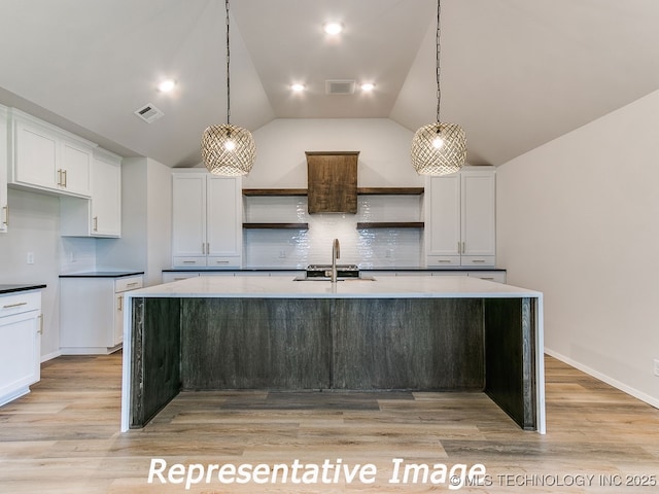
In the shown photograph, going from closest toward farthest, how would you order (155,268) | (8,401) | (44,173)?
1. (8,401)
2. (44,173)
3. (155,268)

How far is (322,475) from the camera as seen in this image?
1837 mm

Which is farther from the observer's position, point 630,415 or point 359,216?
point 359,216

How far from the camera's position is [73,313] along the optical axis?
393 cm

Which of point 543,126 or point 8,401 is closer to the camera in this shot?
point 8,401

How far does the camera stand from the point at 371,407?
260 centimetres

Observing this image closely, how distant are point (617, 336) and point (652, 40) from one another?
215cm

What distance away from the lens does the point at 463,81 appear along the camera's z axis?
12.0 feet

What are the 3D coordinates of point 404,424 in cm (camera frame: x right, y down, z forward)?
(48, 114, 235)

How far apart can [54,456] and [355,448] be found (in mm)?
1671

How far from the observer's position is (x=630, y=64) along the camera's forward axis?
252 centimetres

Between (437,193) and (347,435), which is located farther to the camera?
(437,193)

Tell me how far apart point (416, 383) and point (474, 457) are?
88 cm

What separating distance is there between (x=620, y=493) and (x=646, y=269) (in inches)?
67.5

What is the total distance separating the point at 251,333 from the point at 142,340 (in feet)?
2.63

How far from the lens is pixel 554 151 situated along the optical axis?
3785 mm

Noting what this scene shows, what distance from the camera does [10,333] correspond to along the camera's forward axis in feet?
8.92

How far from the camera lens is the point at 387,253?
17.8ft

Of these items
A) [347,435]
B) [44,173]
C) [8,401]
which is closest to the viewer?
[347,435]

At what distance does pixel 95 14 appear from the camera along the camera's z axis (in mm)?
2516

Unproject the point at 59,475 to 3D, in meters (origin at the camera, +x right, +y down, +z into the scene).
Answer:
(-1.37, 1.16, 1.85)

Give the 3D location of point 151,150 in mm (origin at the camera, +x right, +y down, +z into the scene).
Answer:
(-2159, -1170, 4449)

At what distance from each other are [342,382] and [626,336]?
2264mm
